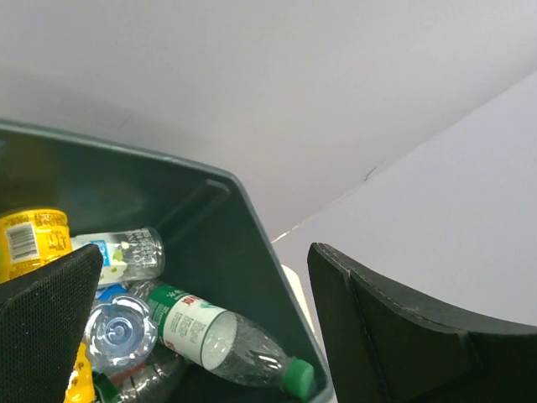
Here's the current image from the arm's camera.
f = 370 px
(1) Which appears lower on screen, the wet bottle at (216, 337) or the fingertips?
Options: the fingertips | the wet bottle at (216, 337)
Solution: the wet bottle at (216, 337)
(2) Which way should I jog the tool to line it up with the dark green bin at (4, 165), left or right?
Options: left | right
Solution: left
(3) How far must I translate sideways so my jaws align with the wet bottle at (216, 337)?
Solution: right: 3mm
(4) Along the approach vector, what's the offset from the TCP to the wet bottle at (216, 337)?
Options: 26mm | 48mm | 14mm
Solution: 48mm
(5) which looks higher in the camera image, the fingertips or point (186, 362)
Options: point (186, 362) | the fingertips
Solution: the fingertips
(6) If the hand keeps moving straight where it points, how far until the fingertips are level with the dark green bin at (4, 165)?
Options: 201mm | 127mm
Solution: 127mm
